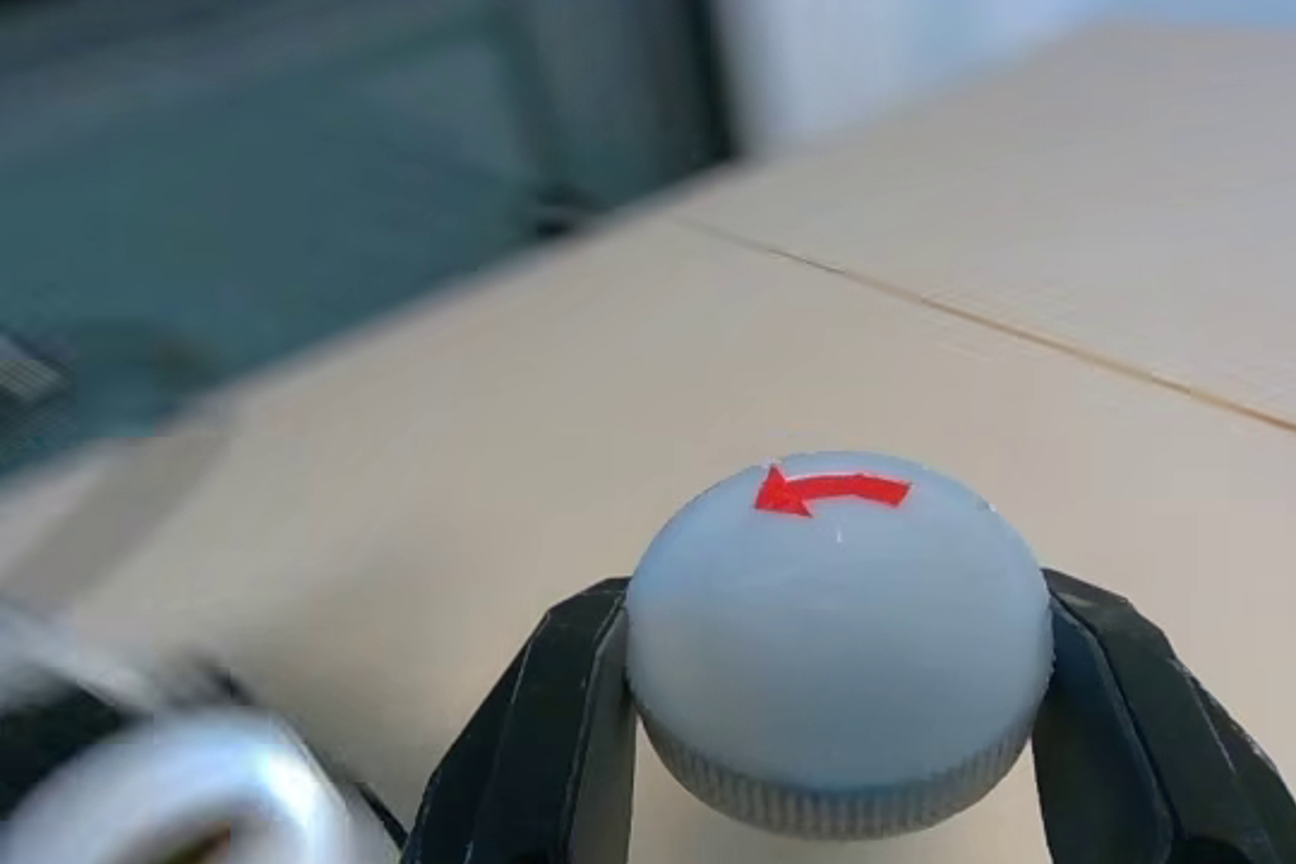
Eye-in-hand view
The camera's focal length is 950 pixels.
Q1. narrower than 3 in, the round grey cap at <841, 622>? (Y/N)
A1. Y

